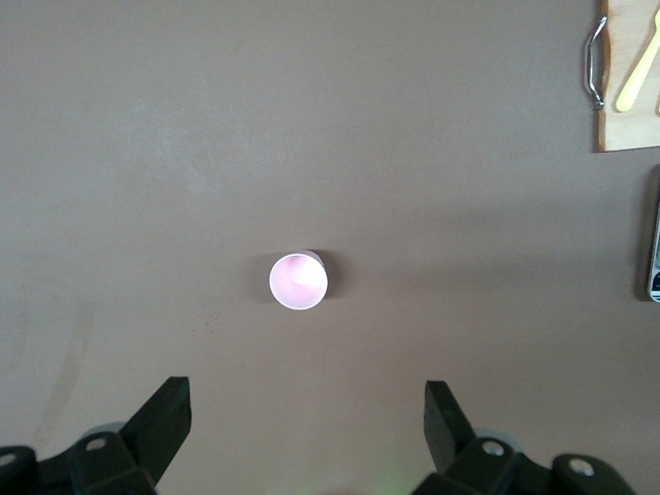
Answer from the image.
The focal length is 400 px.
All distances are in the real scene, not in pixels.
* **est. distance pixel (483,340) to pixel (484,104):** 0.352 metres.
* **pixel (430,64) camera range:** 0.549 metres.
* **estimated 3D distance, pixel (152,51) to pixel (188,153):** 0.147 metres.
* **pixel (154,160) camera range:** 0.588 metres.
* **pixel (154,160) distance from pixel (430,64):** 0.420 metres.
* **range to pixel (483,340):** 0.623 metres.
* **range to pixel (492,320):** 0.616 metres.
